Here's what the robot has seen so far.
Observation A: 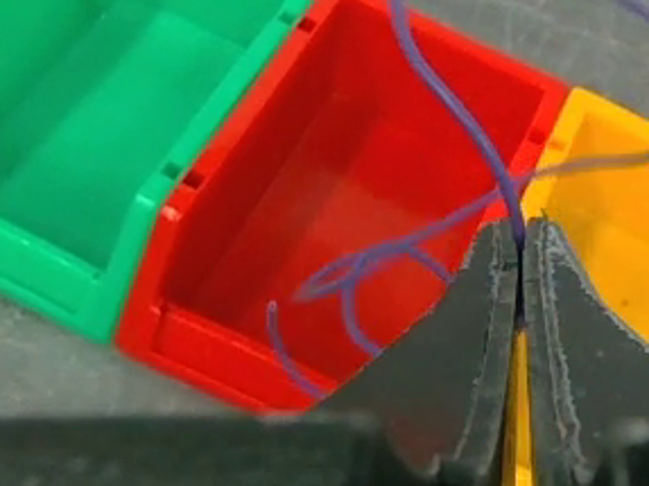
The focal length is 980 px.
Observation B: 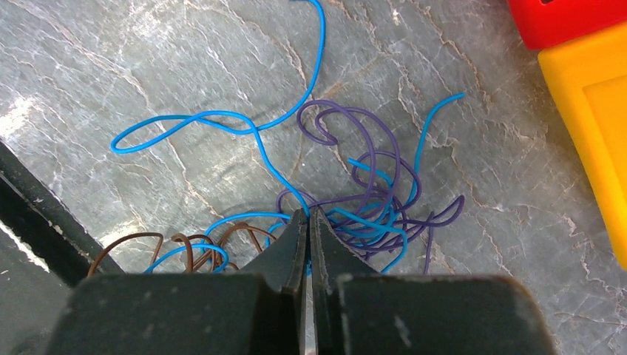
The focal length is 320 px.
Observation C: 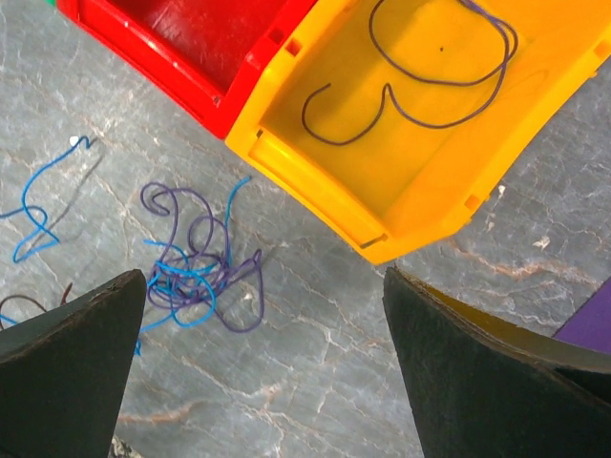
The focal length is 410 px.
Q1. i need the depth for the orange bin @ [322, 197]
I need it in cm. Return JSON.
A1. {"result_cm": 24.1}

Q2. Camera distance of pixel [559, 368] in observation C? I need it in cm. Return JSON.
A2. {"result_cm": 6.6}

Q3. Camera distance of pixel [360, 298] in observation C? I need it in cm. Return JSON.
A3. {"result_cm": 29.6}

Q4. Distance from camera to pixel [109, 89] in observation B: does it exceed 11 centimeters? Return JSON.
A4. {"result": true}

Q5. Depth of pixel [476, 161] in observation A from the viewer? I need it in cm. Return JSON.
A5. {"result_cm": 49.6}

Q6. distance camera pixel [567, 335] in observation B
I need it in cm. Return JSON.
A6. {"result_cm": 20.0}

